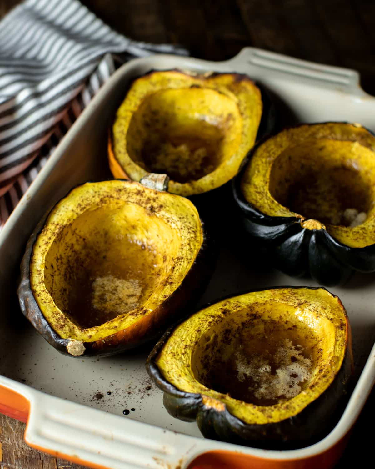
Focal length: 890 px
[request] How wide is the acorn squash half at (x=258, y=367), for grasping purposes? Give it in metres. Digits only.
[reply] 0.120
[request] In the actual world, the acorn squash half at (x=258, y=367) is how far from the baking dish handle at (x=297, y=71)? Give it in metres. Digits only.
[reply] 0.280
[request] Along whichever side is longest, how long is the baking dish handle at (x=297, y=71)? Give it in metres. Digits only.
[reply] 0.115
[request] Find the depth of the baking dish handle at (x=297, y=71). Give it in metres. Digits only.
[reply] 0.727
